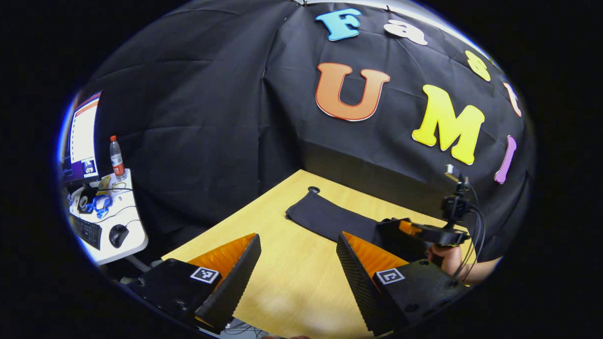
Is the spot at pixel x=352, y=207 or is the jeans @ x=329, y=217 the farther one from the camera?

Looks like the spot at pixel x=352, y=207.

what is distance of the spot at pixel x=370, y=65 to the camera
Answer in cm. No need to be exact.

I'd estimate 46 cm.

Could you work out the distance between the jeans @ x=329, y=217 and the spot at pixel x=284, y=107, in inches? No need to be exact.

About 22 in, straight-line.

